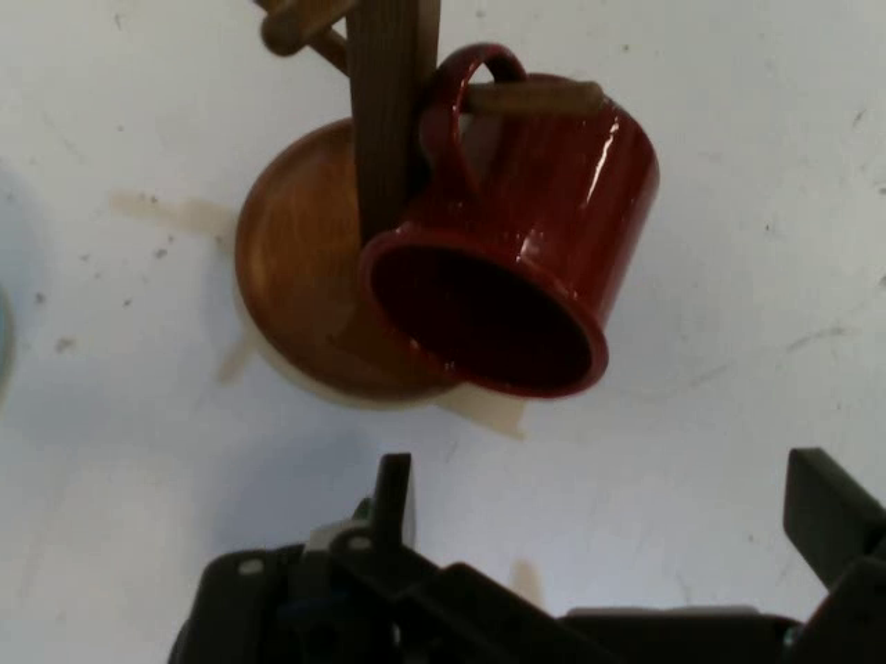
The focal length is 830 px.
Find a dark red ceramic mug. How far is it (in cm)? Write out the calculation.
Location: (496, 249)
Endpoints: (424, 190), (624, 272)
Size in the image = sqrt((624 - 424)^2 + (272 - 190)^2) = 216 px
Actual size ≈ 7.7 cm
Depth = focal length * actual size / size in the image = 830 * 7.7 / 216 = 29.6 cm
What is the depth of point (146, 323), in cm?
39.5
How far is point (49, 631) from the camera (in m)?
0.345
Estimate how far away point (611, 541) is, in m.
0.365
